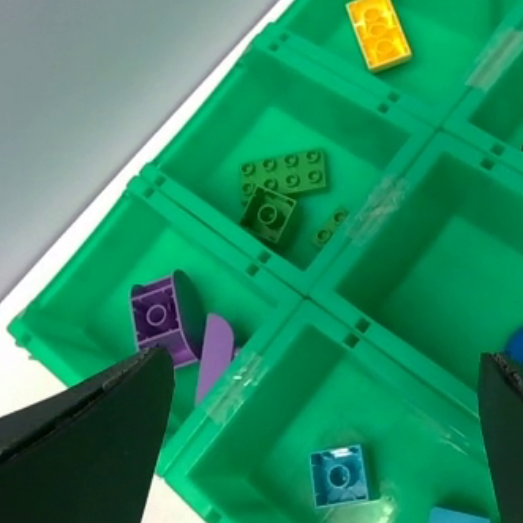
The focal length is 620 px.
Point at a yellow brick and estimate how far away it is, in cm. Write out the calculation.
Pixel: (378, 29)
Edge pixels: (357, 39), (400, 23)
Apparent size = √((400 - 357)² + (39 - 23)²) = 46 px
True size ≈ 3.3 cm
Distance from the camera = focal length × true size / apparent size = 620 × 3.3 / 46 = 44.5 cm
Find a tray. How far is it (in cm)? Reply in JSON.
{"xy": [477, 259], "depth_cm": 39.9}
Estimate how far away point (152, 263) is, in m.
0.450
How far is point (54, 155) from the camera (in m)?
0.436
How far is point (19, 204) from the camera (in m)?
0.437
